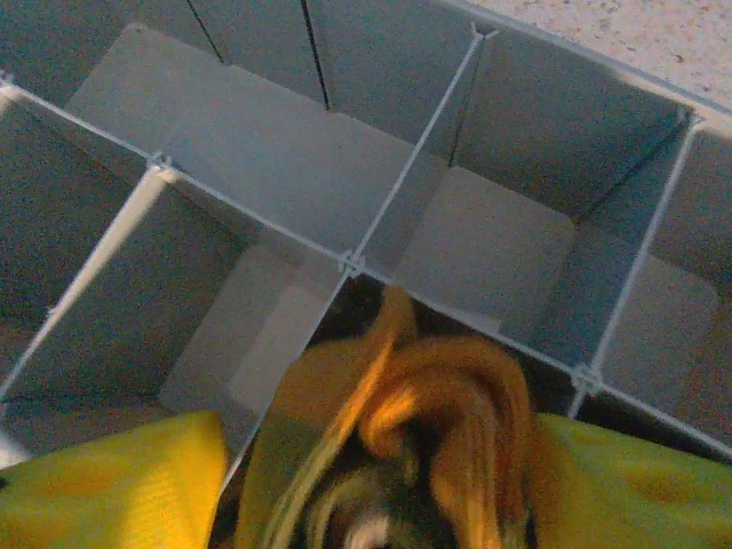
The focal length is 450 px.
### Checking: how far is the green sock at column 332, row 506 from my camera right now? Report lengths in millimetres.
74

